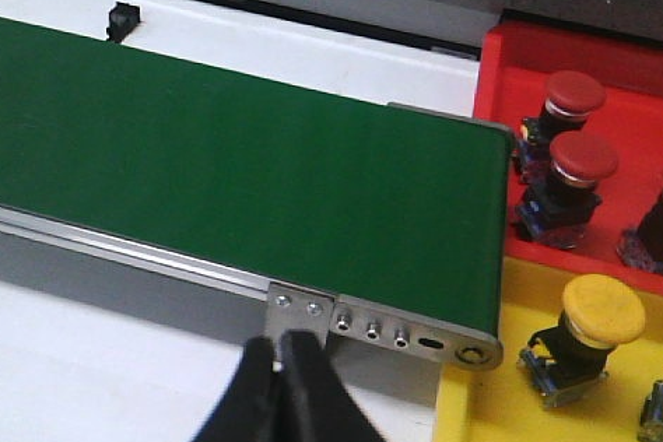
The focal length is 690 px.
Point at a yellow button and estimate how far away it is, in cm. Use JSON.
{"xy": [606, 311], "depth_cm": 32.2}
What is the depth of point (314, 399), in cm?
8.9
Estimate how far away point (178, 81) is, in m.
0.43
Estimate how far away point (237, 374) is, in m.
0.10
